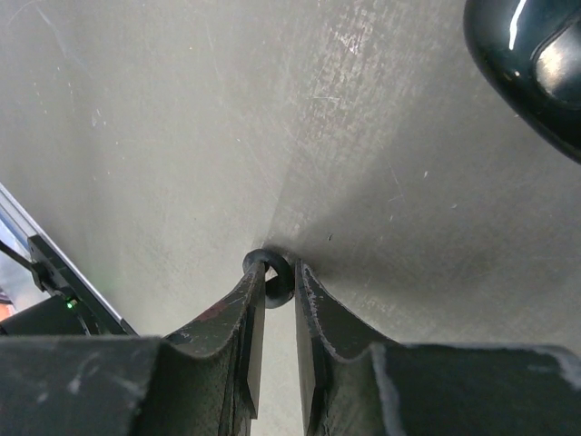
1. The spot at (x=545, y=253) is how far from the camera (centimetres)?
9.3 cm
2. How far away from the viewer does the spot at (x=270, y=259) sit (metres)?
0.151 m
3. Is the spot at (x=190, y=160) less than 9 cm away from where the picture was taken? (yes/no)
No
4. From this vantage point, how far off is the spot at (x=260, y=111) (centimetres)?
13.2 cm
